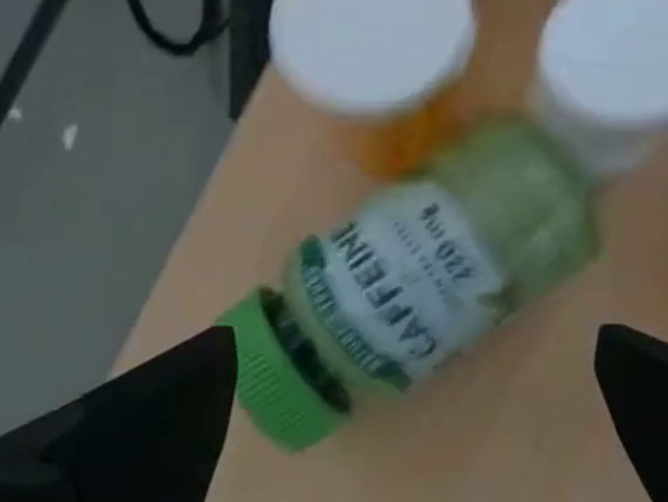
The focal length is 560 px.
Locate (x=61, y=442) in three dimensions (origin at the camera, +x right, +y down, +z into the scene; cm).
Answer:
(-3.1, 2.2, 6.5)

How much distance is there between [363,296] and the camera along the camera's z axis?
11.9 centimetres

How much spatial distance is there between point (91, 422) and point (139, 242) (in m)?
1.309

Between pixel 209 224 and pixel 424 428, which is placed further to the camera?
pixel 209 224

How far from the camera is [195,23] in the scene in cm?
135.1

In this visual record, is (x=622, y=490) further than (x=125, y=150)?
No

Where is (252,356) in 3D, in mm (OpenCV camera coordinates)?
(-18, 24, 128)

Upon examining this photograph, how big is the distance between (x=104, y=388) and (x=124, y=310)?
129.3 centimetres

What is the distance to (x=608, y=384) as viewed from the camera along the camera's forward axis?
10.1 centimetres

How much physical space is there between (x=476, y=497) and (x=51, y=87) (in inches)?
61.35

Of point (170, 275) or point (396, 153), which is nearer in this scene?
point (396, 153)

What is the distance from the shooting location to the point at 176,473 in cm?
8.2

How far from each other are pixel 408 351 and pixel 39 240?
4.749ft

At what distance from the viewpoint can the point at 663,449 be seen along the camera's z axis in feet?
0.272

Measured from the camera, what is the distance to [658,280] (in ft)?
0.507

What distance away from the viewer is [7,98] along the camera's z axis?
1477 mm

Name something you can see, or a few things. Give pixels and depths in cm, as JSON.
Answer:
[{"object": "green cap", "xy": [276, 379], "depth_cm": 12.6}, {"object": "green medicine bottle", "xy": [419, 285], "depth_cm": 11.7}]

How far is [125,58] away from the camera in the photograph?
1.402 m
